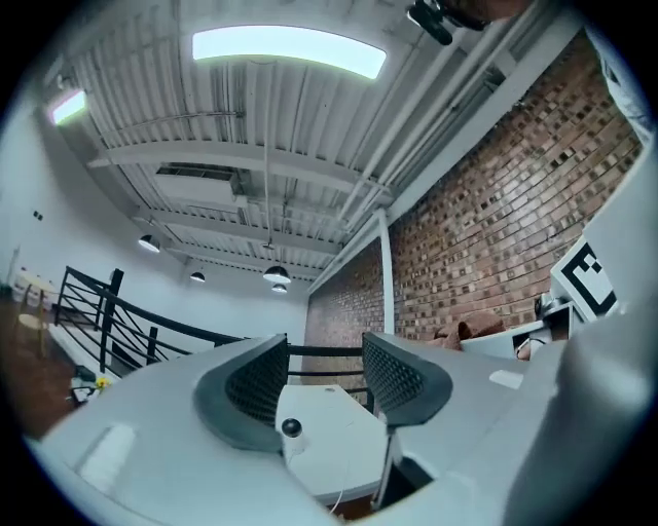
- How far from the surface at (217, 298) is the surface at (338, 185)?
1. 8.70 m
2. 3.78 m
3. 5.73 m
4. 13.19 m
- 3.
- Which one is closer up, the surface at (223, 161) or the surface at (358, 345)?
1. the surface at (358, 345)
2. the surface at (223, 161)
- 2.
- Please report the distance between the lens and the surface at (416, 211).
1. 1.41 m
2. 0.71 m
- 1.
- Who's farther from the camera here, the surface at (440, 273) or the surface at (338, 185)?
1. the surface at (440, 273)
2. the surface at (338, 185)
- 2.
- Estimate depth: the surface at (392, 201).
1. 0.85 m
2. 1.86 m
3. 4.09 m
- 2.
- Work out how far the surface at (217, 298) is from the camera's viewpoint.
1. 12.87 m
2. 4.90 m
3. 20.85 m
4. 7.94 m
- 2.
